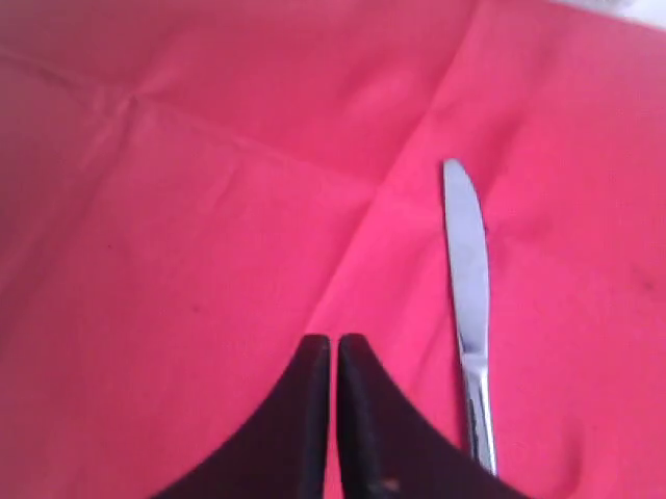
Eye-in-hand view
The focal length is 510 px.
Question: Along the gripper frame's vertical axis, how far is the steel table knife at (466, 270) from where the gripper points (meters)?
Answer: Down: 0.030 meters.

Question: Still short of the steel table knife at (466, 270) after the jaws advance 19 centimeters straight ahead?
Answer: No.

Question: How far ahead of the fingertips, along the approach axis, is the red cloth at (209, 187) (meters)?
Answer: 0.163 meters.

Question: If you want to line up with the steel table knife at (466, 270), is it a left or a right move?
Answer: Right.

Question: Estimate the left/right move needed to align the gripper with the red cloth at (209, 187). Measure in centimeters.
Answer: Left: 6.2 centimeters.

